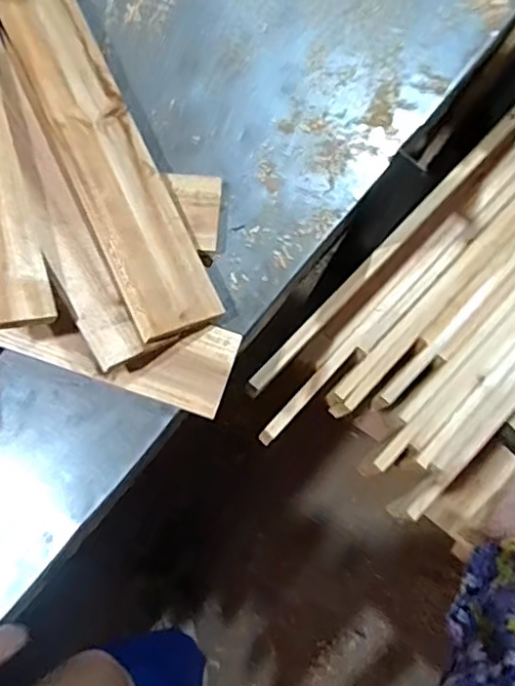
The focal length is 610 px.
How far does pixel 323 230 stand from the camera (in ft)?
1.944

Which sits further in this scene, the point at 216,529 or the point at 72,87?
the point at 216,529

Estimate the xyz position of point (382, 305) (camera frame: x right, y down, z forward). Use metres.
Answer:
(0.152, -0.047, 0.751)

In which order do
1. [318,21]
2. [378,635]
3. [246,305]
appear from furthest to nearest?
1. [378,635]
2. [318,21]
3. [246,305]

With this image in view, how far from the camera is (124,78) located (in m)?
0.618

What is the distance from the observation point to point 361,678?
1.149m

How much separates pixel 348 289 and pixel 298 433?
24.16 inches

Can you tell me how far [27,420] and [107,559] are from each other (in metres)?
0.745

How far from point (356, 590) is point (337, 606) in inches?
1.79

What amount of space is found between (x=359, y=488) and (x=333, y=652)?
11.70 inches

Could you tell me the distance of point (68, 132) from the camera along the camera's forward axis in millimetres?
535

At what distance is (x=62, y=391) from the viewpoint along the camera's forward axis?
1.812ft

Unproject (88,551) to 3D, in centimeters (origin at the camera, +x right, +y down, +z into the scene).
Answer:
(-33.1, 40.3, 119.3)

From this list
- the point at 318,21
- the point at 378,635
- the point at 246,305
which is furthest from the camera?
the point at 378,635

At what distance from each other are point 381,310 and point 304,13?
1.154 feet

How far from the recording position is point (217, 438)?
1.242 meters

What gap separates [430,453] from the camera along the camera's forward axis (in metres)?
0.723

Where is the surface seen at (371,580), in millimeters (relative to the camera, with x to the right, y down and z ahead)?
(214, 445, 1186)

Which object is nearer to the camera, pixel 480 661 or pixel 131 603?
pixel 480 661

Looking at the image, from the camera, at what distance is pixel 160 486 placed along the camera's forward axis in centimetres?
122.9

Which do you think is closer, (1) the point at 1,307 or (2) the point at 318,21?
(1) the point at 1,307

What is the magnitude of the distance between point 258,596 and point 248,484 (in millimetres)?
207

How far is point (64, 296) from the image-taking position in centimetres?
50.3
